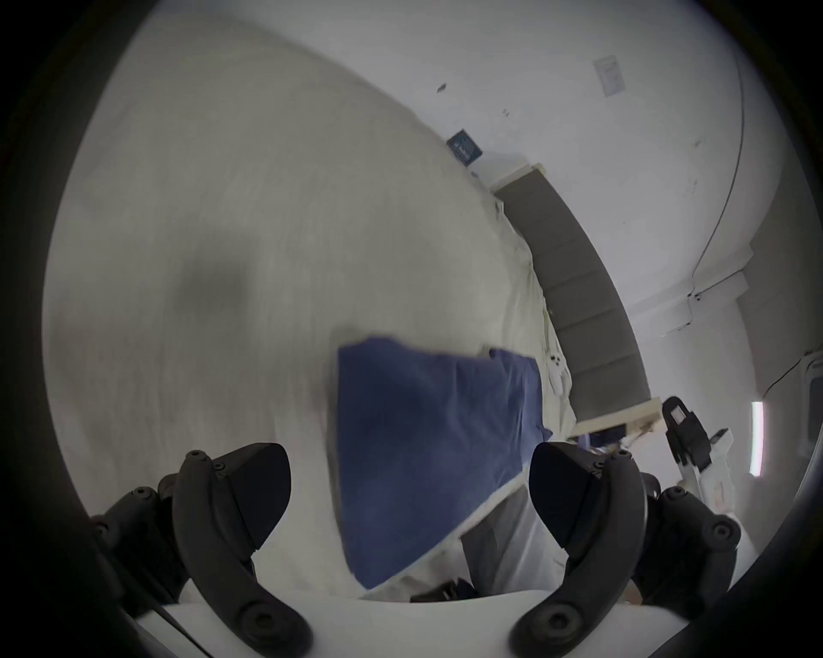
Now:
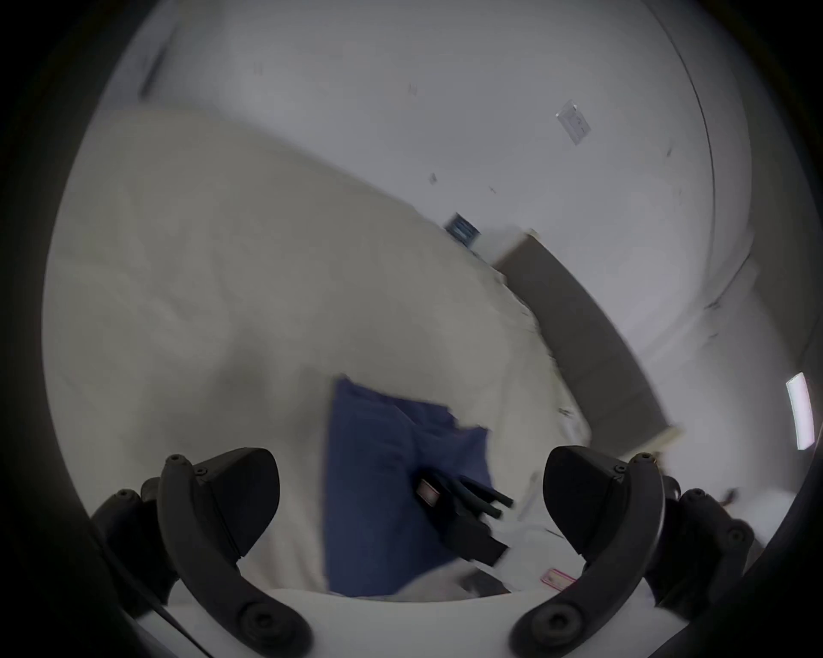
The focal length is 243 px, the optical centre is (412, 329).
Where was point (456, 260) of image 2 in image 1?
[459, 176]
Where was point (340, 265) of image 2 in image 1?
[334, 149]
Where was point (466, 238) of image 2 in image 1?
[467, 157]
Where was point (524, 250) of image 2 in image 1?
[527, 182]
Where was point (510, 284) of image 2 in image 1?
[508, 213]
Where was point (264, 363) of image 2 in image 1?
[209, 272]
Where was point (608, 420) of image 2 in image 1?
[591, 375]
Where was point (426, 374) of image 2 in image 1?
[432, 296]
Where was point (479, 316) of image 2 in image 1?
[482, 239]
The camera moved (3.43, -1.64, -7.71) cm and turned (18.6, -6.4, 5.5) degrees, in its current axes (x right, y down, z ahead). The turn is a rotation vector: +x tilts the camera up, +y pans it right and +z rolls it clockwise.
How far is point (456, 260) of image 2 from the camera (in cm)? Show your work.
Same point in image 1: (459, 176)
Lens distortion: too large to triangulate
Depth by eye ≈ 81.9 cm
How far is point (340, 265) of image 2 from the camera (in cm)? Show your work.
Same point in image 1: (334, 149)
Lens distortion: too large to triangulate
Depth by eye ≈ 35.4 cm
